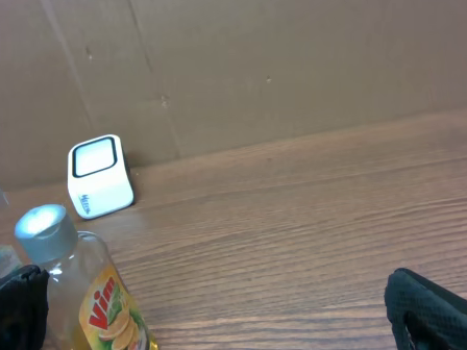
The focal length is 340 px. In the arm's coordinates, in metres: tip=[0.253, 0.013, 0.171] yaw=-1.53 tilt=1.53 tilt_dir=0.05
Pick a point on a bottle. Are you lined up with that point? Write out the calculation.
Bottle: pixel (95, 319)
Spot straight below the gripper: below the picture
Offset right in the picture ~ -0.111 m
Offset up in the picture ~ 0.080 m
Picture right, in the arm's axes = (cos(yaw), sin(yaw)) = (cos(-1.53), sin(-1.53)) = (0.041, -0.999)
Picture up, in the arm's axes = (-sin(yaw), cos(yaw)) = (0.999, 0.041)
Move = offset right * picture right + offset up * picture up = -0.111 * (0.041, -0.999) + 0.080 * (0.999, 0.041) = (0.075, 0.114) m
Goal = tip + move = (0.253, 0.013) + (0.075, 0.114) = (0.328, 0.127) m
Length of the move = sqrt(0.075**2 + 0.114**2) = 0.136 m
Lined up (within 0.02 m)? 0.136 >= 0.02, so no
